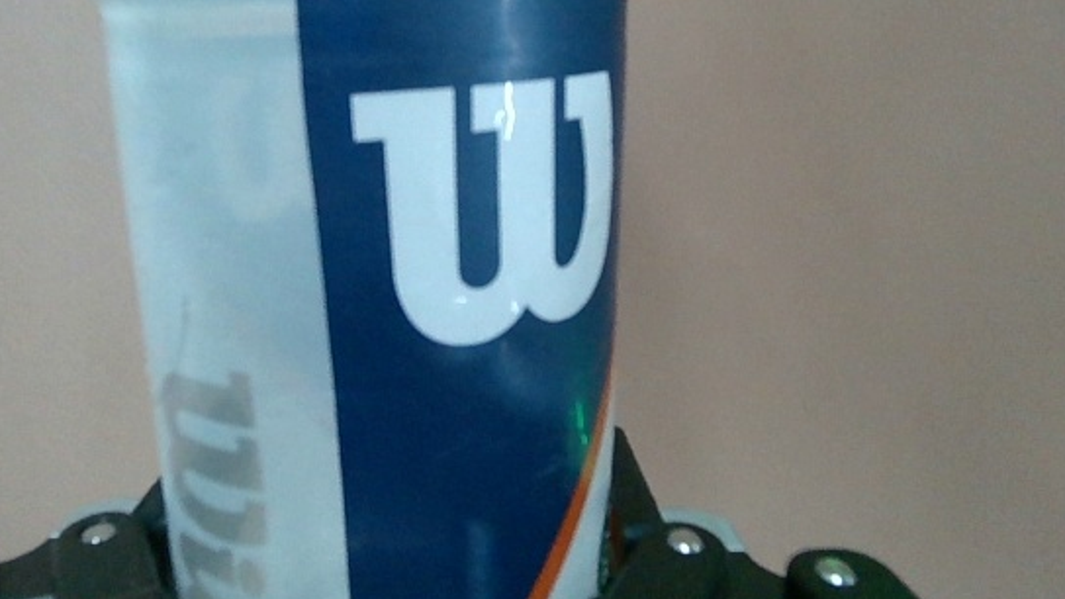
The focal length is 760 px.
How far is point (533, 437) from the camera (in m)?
0.097
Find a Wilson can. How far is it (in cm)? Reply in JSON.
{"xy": [369, 87], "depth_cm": 8.2}
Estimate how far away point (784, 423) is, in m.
0.348
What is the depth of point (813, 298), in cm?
36.7
